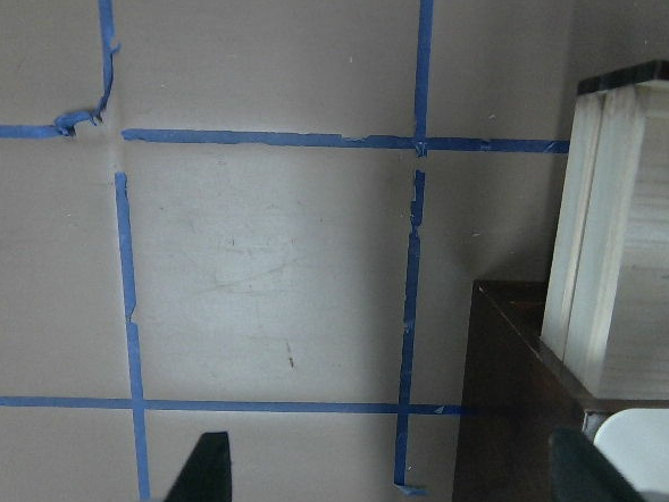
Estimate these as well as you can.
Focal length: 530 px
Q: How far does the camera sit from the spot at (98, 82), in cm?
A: 40.9 centimeters from the camera.
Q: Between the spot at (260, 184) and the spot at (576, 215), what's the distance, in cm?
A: approx 23.7 centimeters
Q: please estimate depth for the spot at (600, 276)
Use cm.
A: Its depth is about 27.9 centimeters.
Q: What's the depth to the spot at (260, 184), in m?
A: About 0.427 meters from the camera.
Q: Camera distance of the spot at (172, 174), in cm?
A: I'd say 42.6 centimeters.
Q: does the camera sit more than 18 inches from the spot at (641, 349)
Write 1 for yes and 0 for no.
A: 0
